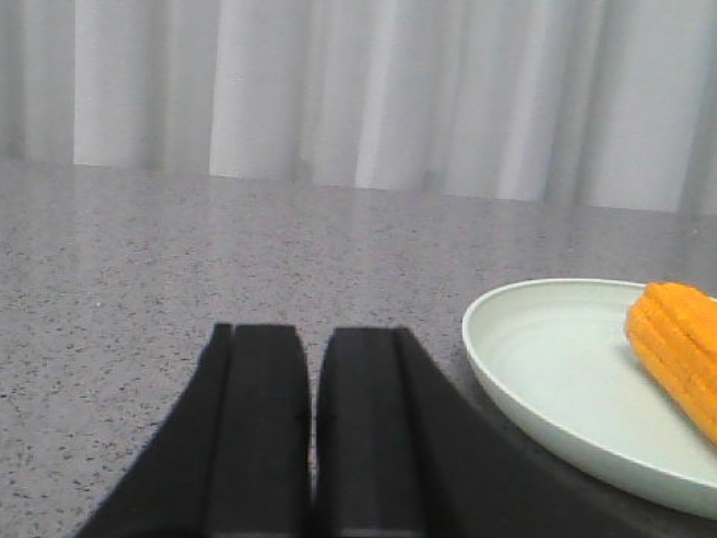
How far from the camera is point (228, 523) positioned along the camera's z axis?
74mm

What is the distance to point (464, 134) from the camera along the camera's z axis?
74.0 cm

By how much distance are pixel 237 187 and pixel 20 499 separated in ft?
1.499

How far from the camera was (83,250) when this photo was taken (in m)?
0.491

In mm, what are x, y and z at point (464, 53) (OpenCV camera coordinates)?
(104, -211, 716)

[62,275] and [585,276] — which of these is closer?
[62,275]

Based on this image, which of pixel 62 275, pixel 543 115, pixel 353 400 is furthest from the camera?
pixel 543 115

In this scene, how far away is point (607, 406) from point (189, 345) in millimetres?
202

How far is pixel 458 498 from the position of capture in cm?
7.3

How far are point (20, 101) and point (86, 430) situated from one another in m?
0.524

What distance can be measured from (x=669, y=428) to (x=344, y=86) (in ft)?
1.532

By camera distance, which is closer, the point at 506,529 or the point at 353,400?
the point at 506,529

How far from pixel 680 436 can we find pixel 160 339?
246mm

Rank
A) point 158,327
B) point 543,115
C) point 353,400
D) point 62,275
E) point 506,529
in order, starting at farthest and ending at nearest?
point 543,115 → point 62,275 → point 158,327 → point 353,400 → point 506,529

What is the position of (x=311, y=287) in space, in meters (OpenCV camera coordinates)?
(-0.030, 0.011, 0.467)

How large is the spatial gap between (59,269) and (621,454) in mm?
342

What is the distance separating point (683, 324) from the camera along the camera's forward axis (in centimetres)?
35.5

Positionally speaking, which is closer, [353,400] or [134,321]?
[353,400]

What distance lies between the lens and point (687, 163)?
0.725 meters

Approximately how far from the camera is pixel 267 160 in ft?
2.377

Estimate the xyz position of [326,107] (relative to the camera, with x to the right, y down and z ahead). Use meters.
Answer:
(-0.032, -0.160, 0.724)

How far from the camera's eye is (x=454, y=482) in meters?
0.075

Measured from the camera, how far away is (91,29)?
654mm
